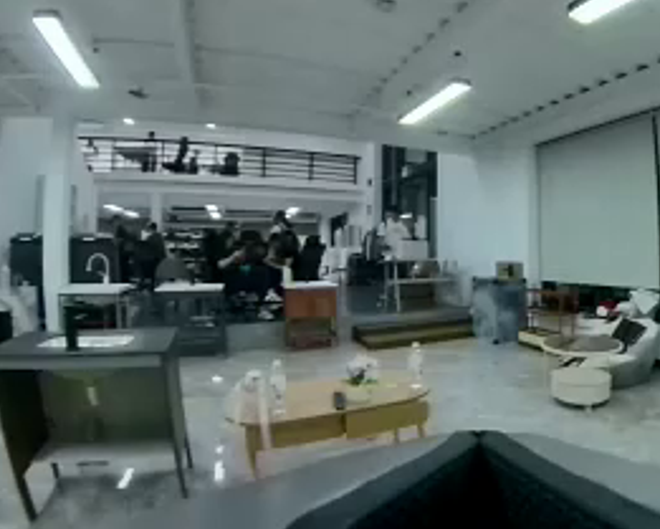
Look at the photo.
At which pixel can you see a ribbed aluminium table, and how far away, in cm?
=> No ribbed aluminium table visible
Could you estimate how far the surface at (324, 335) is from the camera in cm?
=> 487
